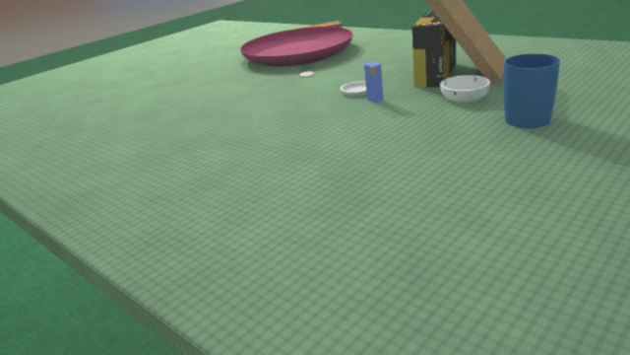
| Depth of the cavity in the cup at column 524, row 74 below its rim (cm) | 6.8 |
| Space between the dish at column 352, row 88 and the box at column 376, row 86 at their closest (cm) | 1.6 |
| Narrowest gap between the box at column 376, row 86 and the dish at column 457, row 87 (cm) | 8.1 |
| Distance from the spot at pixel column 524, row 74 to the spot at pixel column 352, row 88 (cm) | 29.3 |
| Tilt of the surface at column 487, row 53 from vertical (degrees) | 36 |
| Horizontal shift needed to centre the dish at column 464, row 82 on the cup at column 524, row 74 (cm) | 11.4 |
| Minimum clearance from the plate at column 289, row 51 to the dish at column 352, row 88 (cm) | 15.8 |
